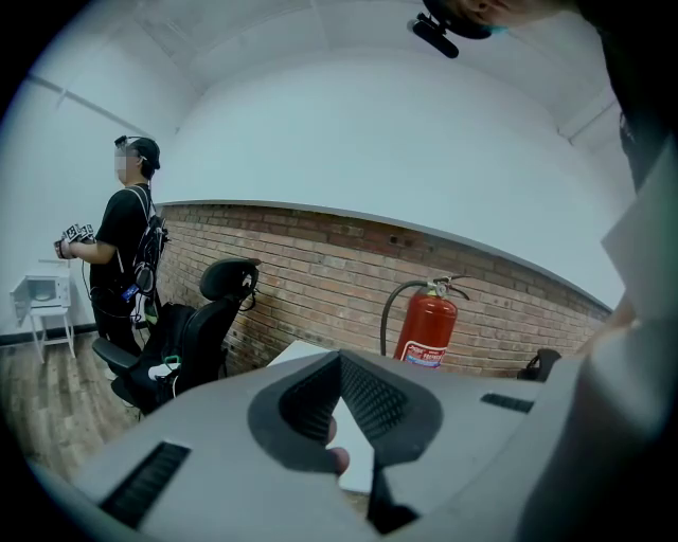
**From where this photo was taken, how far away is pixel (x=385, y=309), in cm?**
38.5cm

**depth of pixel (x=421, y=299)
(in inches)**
14.6in

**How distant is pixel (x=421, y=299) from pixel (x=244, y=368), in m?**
1.166m

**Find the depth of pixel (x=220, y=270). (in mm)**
457mm

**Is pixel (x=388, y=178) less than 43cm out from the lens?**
no

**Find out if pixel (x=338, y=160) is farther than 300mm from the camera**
yes

